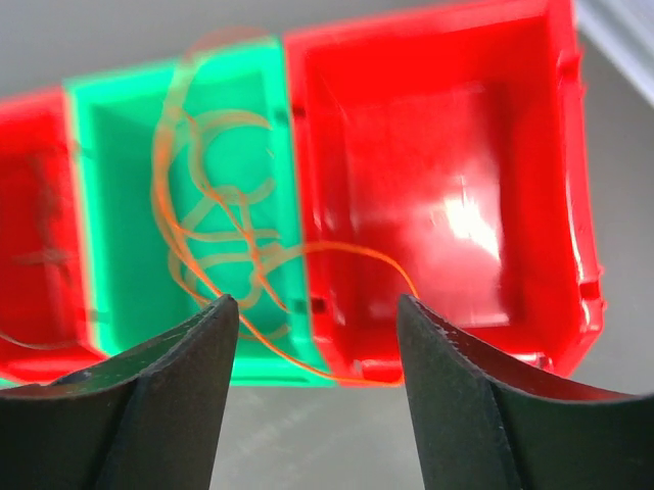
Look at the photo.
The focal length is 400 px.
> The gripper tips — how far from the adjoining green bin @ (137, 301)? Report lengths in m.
~0.138m
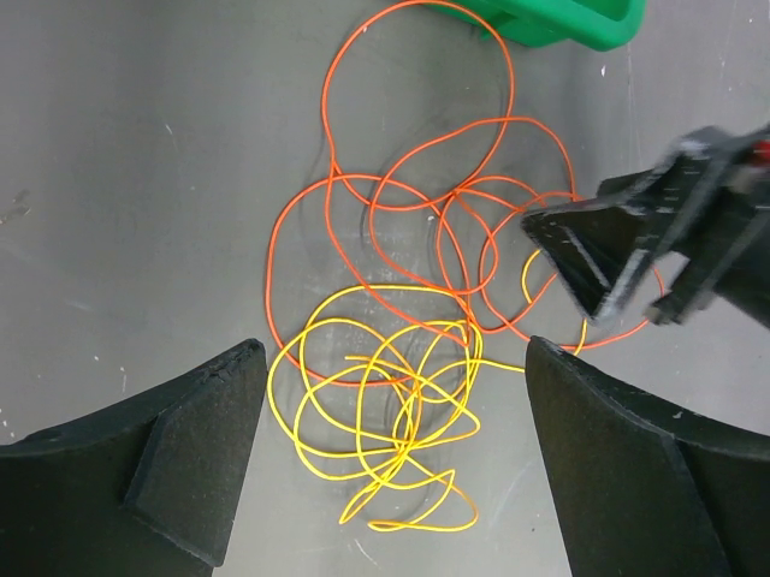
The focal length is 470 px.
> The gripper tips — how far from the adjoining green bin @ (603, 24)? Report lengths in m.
~0.197m
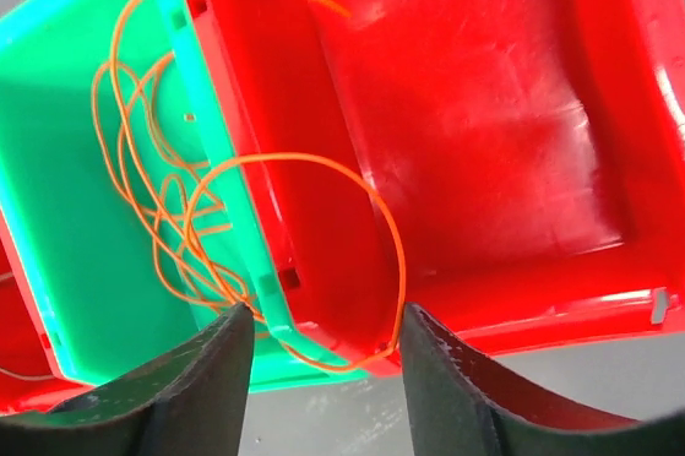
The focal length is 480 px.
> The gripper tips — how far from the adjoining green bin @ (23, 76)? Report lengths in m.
~0.167m
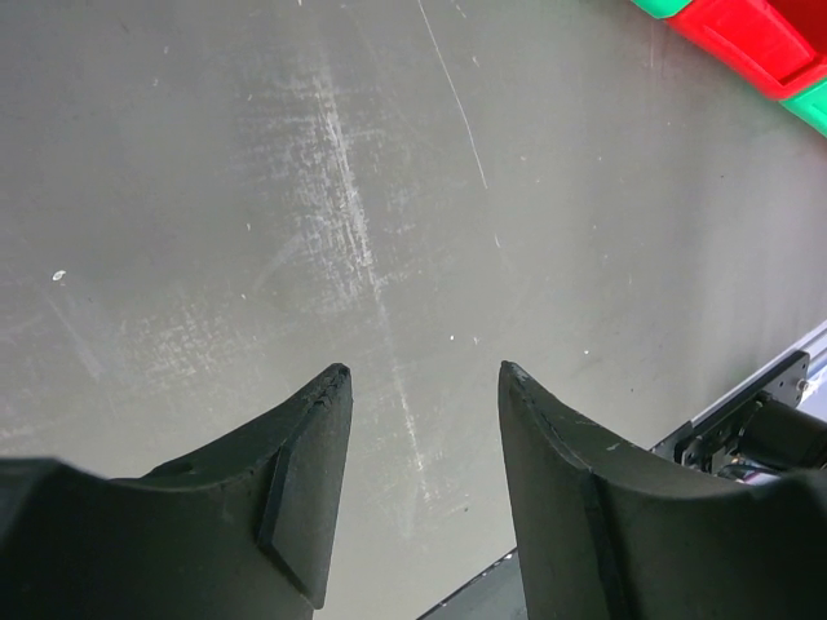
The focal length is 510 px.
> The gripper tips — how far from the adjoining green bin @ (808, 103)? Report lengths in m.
~0.308m
